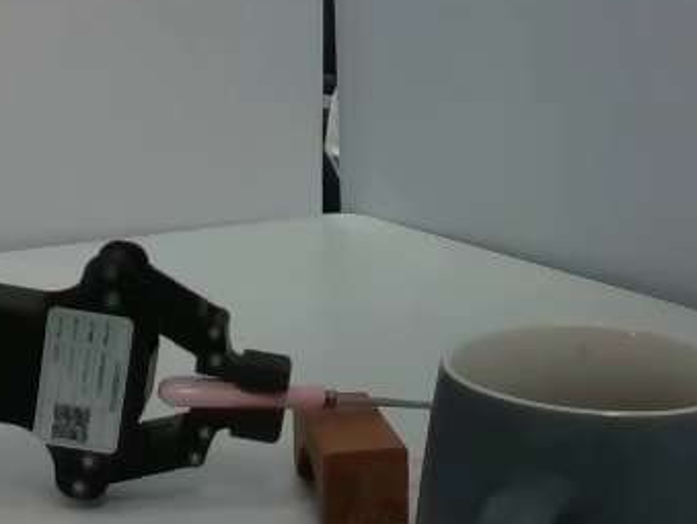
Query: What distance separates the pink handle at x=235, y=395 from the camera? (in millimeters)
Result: 453mm
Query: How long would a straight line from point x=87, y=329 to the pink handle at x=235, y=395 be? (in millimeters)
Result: 59mm
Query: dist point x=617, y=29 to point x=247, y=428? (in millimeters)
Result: 401mm
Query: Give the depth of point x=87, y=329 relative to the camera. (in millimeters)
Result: 431mm
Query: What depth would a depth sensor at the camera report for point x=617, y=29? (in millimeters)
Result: 746mm
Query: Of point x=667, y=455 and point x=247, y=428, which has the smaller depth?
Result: point x=667, y=455
